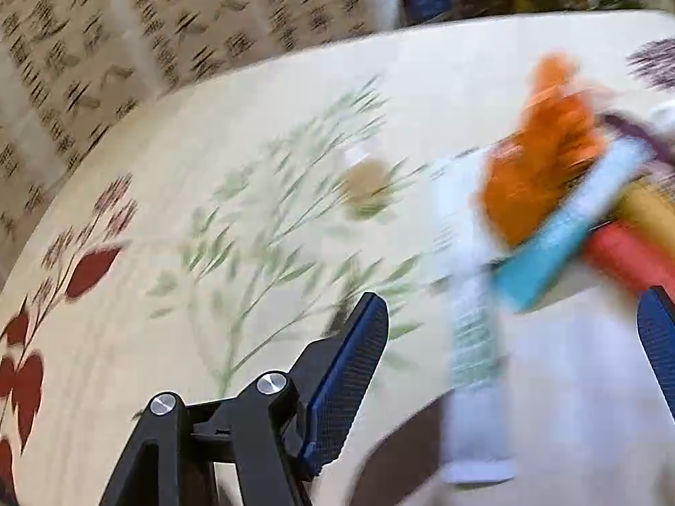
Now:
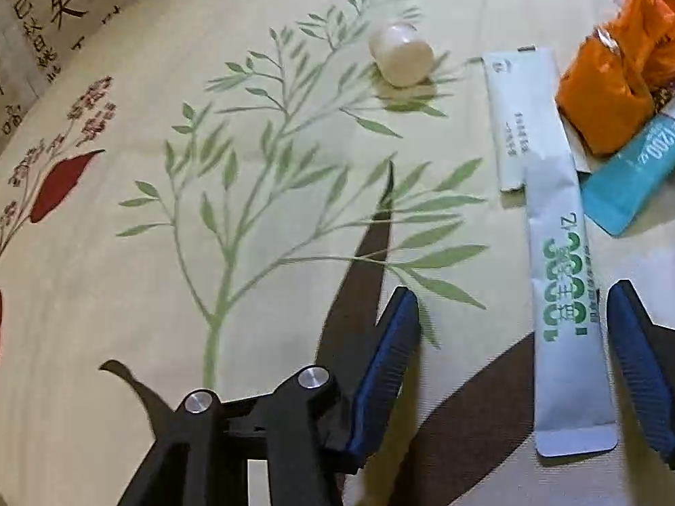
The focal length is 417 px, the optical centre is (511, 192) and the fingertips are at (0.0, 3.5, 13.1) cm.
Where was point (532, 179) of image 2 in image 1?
[456, 270]
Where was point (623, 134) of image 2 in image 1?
[529, 225]
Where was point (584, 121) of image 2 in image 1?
[499, 217]
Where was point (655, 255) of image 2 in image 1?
[555, 325]
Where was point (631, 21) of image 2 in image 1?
[533, 126]
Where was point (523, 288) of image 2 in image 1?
[447, 355]
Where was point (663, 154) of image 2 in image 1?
[559, 240]
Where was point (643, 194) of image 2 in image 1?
[542, 276]
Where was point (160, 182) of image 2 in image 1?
[178, 276]
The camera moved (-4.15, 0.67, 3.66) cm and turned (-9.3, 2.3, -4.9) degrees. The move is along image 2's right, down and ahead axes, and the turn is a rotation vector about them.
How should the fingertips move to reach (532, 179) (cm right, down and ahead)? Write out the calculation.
Same point in image 1: (456, 270)
Lens distortion: small
Corrected for the turn = (456, 270) rotated by (9.3, -2.3, 4.9) degrees = (436, 196)
Disparity in x = 436 - 532 = -96 px
Pixels from centre = 436 - 511 = -75 px
Depth = (focal length · move right - pixels from centre · move ahead) / disparity = (417 · (-4.15) - (-75) · 3.66) / (-96) = (-1730.55 - (-274.5)) / (-96) = -1456.05 / (-96) = 15.2 cm
Right of the camera = (x - centre x) · depth / focal length = (532 - 511) · 15.2 / 417 = 0.8 cm
Down from the camera = (y - centre y) · depth / focal length = (179 - 192) · 15.2 / 417 = -0.5 cm
From the fingertips = (right, down, depth) - fingertips = (0.8, -0.5, 15.2) - (0.0, 3.5, 13.1) = (0.8, -4.0, 2.1) cm
Between the fingers? no
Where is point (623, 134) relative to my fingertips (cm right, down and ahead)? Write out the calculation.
Same point in image 1: (529, 225)
Lens distortion: small
Corrected for the turn = (529, 225) rotated by (9.3, -2.3, 4.9) degrees = (512, 158)
Disparity in x = 512 - 623 = -111 px
Pixels from centre = 512 - 511 = 1 px
Depth = (focal length · move right - pixels from centre · move ahead) / disparity = (417 · (-4.15) - 1 · 3.66) / (-111) = (-1730.55 - 3.66) / (-111) = -1734.21 / (-111) = 15.6 cm
Right of the camera = (x - centre x) · depth / focal length = (623 - 511) · 15.6 / 417 = 4.2 cm
Down from the camera = (y - centre y) · depth / focal length = (134 - 192) · 15.6 / 417 = -2.2 cm
From the fingertips = (right, down, depth) - fingertips = (4.2, -2.2, 15.6) - (0.0, 3.5, 13.1) = (4.2, -5.7, 2.5) cm
Between the fingers? no
